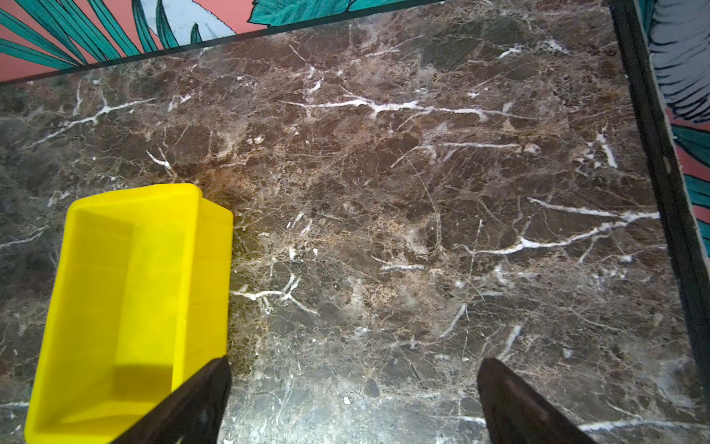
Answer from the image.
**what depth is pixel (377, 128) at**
I'd estimate 31.8 cm.

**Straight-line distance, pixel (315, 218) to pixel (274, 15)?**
It comes to 32.6 cm.

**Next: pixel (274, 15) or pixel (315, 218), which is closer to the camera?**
Going with pixel (315, 218).

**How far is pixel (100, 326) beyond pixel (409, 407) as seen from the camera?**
Around 4.5 cm deeper.

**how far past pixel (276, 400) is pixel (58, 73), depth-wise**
Pixel (58, 73) is 19.0 cm farther back.

